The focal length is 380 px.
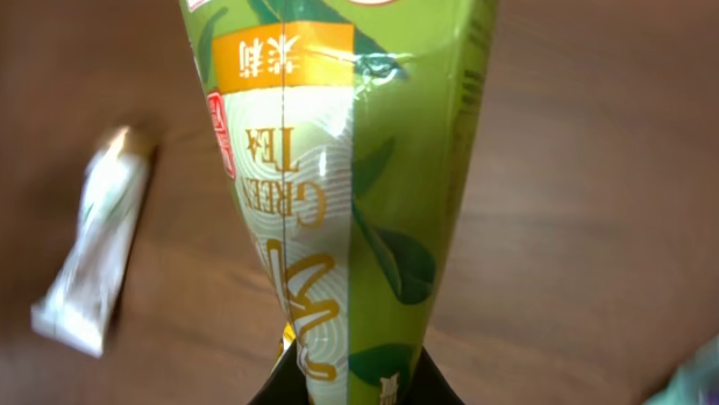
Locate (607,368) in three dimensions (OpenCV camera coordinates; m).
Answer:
(0.194, 0.130, 0.293)

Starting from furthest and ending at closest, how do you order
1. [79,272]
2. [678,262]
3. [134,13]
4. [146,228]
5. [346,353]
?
[134,13] > [146,228] > [79,272] > [678,262] > [346,353]

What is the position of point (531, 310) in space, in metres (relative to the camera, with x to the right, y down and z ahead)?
(0.141, 0.088, 0.309)

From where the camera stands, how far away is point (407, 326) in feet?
0.20

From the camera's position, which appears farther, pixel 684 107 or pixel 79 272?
pixel 79 272

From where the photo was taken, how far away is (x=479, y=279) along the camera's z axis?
0.32 meters

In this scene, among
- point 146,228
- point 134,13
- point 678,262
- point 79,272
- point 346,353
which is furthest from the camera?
point 134,13

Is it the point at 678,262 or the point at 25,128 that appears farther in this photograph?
the point at 25,128

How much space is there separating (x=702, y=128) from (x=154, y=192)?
0.50 m

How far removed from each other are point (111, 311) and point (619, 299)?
1.510 feet

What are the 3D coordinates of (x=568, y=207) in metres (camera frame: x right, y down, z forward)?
(0.174, 0.004, 0.313)

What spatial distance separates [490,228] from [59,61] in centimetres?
51.7

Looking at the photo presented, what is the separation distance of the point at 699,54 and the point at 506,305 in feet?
0.85

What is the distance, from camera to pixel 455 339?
0.32m

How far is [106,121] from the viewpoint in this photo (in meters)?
0.42

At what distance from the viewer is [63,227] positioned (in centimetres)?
40.9

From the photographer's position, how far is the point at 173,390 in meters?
0.36

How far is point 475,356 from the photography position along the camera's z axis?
1.027 feet

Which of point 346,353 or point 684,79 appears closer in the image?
point 346,353

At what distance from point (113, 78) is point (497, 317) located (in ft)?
1.54

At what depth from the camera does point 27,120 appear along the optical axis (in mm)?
438

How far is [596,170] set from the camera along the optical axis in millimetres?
312

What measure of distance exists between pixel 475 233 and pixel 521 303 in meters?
0.07
